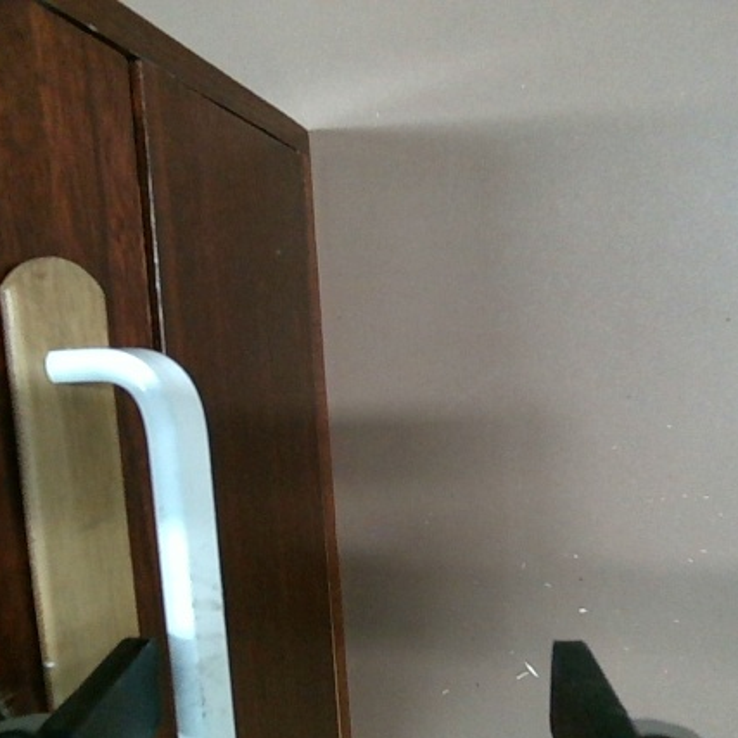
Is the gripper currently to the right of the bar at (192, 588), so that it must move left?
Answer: yep
